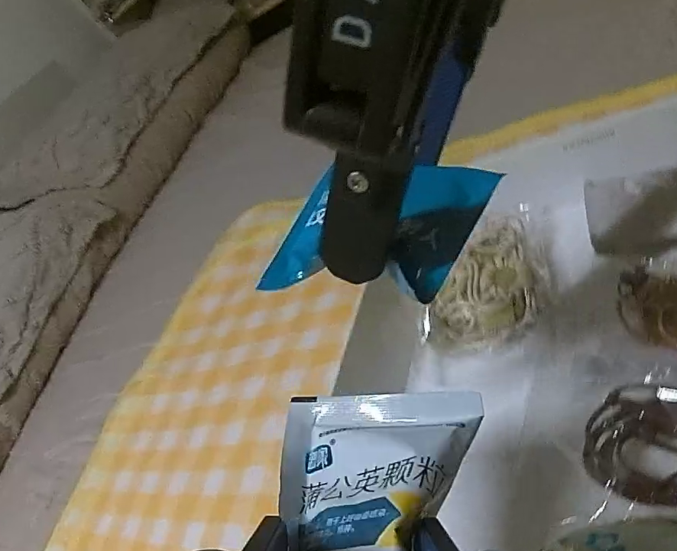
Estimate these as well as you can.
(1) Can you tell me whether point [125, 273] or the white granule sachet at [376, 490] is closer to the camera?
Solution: white granule sachet at [376, 490]
